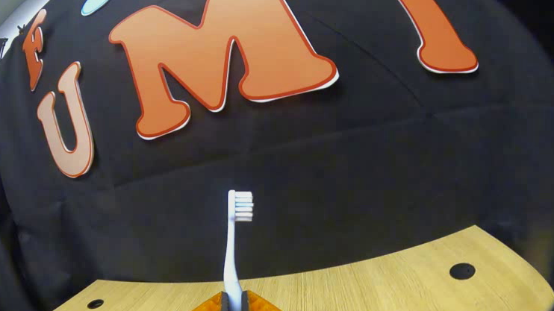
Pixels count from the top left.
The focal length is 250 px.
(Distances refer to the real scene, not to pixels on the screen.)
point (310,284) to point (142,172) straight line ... 41.6 cm
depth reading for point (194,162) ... 39.2 cm
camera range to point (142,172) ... 40.5 cm
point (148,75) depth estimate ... 35.7 cm
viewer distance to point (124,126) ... 38.3 cm
